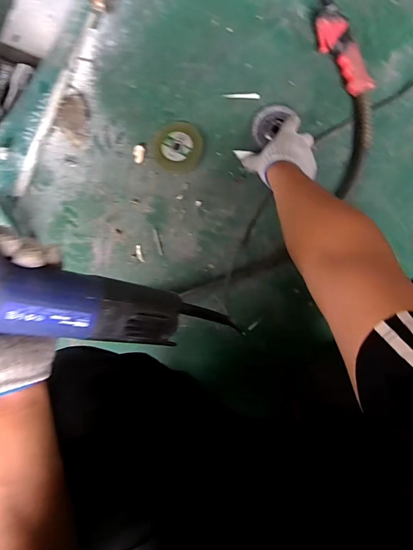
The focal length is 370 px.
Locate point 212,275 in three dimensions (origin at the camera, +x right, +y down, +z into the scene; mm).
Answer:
(12, 1, 748)

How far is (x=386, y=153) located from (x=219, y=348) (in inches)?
19.67

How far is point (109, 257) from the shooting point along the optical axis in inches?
30.24

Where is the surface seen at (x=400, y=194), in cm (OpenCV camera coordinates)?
(36.8, -15.2, 69.5)

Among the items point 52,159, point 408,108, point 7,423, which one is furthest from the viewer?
point 52,159

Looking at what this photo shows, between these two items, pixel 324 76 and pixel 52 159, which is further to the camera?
pixel 52 159

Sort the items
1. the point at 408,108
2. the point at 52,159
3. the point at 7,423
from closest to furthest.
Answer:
1. the point at 7,423
2. the point at 408,108
3. the point at 52,159

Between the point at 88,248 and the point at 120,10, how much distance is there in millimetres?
487

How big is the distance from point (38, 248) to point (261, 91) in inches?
23.88

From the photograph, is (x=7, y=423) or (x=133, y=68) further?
(x=133, y=68)

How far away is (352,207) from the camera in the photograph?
1.402 feet

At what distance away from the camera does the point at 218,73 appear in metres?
0.728

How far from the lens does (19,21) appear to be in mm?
760

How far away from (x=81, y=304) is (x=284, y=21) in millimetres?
697

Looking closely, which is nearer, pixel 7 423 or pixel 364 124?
pixel 7 423

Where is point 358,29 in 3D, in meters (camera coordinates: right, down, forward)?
(0.291, -0.472, 0.699)

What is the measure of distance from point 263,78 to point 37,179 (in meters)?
0.510

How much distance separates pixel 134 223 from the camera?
2.498 feet

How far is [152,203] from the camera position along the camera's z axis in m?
0.754

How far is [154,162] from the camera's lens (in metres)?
0.746

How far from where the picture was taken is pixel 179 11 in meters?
0.725

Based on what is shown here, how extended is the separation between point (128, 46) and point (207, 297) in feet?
1.757

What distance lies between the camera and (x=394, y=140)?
27.73 inches
